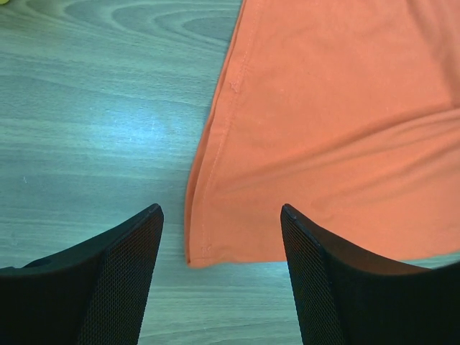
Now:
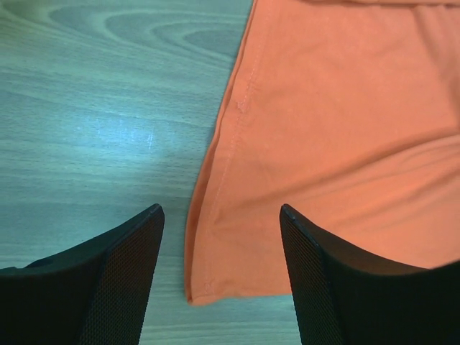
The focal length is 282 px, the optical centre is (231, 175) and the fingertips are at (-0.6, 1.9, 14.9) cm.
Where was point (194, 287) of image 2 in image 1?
[192, 251]
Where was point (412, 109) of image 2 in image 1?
[404, 87]
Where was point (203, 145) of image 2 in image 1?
[201, 123]
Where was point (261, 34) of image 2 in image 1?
[254, 19]
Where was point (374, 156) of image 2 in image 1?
[365, 132]
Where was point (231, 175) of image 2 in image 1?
[226, 150]
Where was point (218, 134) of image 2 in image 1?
[214, 112]
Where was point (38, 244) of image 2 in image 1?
[58, 210]
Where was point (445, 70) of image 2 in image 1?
[437, 49]
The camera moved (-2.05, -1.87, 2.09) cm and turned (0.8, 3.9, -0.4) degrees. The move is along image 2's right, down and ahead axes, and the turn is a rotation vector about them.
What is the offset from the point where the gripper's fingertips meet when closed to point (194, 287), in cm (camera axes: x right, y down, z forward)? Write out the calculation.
In image 1: (192, 251)
Lens distortion: small
With the camera's turn undone = (192, 251) rotated by (-0.8, -3.9, 0.4) degrees = (171, 256)
Parallax in y = 256 - 287 = -31 px
Pixels from centre = 256 - 175 = 81 px
Depth = (focal length · move down - pixels from centre · move ahead) / parallax = (282 · (-1.87) - 81 · 2.09) / (-31) = (-527.34 - 169.29) / (-31) = -696.63 / (-31) = 22.5 cm
Right of the camera = (x - centre x) · depth / focal length = (194 - 231) · 22.5 / 282 = -3.0 cm
Down from the camera = (y - centre y) · depth / focal length = (287 - 175) · 22.5 / 282 = 8.9 cm
From the fingertips = (right, down, depth) - fingertips = (-3.0, 8.9, 22.5) - (-0.6, 1.9, 14.9) = (-2.4, 7.0, 7.6) cm
Between the fingers? no
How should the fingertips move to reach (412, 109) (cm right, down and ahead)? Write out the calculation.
In image 1: (404, 87)
Lens distortion: small
With the camera's turn undone = (404, 87) rotated by (-0.8, -3.9, 0.4) degrees = (379, 96)
Parallax in x = 379 - 412 = -33 px
Pixels from centre = 379 - 231 = 148 px
Depth = (focal length · move right - pixels from centre · move ahead) / parallax = (282 · (-2.05) - 148 · 2.09) / (-33) = (-578.1 - 309.32) / (-33) = -887.42 / (-33) = 26.9 cm
Right of the camera ≈ 17.5 cm
Down from the camera ≈ -6.4 cm
From the fingertips = (right, down, depth) - fingertips = (17.5, -6.4, 26.9) - (-0.6, 1.9, 14.9) = (18.1, -8.3, 12.0) cm
Between the fingers? no
